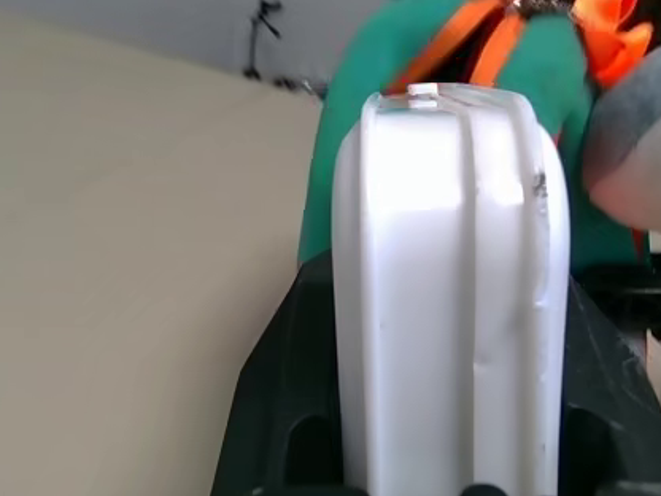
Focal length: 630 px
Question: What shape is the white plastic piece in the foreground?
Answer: It is a long, upright shape with rounded top corners and a ridge running down it.

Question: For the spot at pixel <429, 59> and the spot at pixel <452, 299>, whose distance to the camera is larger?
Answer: spot at pixel <429, 59>

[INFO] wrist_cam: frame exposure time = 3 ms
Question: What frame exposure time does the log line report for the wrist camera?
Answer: The log line reports a frame exposure time of 3 ms.

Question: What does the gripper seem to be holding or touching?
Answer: A green item with orange strips

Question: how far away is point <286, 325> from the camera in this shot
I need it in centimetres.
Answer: 9.3

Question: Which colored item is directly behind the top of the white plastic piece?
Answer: The green item with orange strips

